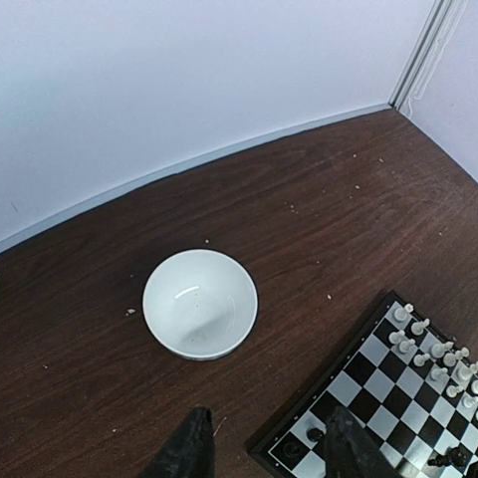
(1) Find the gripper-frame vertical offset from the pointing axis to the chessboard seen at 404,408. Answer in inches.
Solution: It's 9.1 inches down.
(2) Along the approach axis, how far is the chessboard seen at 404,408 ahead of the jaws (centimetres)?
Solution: 17.8 centimetres more.
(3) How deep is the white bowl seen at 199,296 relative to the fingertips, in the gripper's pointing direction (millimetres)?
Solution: Approx. 257 millimetres.
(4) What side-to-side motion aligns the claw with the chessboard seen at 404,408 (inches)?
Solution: I'd say 6.4 inches right.
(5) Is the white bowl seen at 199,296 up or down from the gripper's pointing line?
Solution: It's down.
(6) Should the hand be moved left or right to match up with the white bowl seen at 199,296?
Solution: Pretty sure it's left.
